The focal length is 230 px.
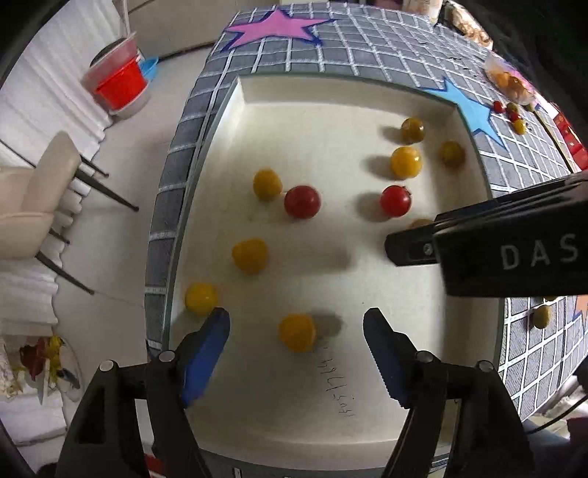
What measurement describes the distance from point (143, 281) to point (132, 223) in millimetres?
265

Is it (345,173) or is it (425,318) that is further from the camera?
(345,173)

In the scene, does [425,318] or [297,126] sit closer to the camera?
[425,318]

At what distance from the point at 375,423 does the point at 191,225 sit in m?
0.18

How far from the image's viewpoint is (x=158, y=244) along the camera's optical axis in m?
0.15

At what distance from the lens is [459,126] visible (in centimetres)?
14.2

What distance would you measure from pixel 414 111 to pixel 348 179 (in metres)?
0.11

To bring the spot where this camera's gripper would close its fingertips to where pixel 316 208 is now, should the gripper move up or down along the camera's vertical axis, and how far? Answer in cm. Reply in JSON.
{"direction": "up", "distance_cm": 6.1}

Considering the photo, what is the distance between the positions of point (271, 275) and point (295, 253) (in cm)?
2.1

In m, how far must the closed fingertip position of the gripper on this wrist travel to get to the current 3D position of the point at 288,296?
0.01

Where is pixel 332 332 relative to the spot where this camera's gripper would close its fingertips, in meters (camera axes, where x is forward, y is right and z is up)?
(0.001, 0.022, -0.015)

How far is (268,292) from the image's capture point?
0.14 metres

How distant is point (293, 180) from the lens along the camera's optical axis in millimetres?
158

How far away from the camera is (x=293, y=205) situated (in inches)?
5.27

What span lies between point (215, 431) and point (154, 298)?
11.0 centimetres

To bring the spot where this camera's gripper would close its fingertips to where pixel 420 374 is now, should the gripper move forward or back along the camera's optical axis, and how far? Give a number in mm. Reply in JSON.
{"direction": "back", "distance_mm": 70}

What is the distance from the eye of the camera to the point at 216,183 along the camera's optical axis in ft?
0.51

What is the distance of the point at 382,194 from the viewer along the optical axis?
13.9cm

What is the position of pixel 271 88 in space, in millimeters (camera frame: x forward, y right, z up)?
(167, -22, 148)

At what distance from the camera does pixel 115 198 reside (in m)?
0.65

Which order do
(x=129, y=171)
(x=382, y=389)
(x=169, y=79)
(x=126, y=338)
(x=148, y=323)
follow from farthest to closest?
(x=169, y=79) → (x=129, y=171) → (x=126, y=338) → (x=148, y=323) → (x=382, y=389)

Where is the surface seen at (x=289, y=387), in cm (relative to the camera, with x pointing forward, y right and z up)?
(12.4, -0.4, -8.6)

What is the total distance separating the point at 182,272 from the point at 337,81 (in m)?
0.19

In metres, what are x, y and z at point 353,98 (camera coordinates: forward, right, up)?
(0.170, 0.053, 0.140)

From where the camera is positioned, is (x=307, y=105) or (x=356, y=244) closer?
(x=356, y=244)

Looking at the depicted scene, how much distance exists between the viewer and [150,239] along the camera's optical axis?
157 millimetres

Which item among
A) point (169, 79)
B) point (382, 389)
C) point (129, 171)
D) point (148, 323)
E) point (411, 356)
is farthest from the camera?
point (169, 79)
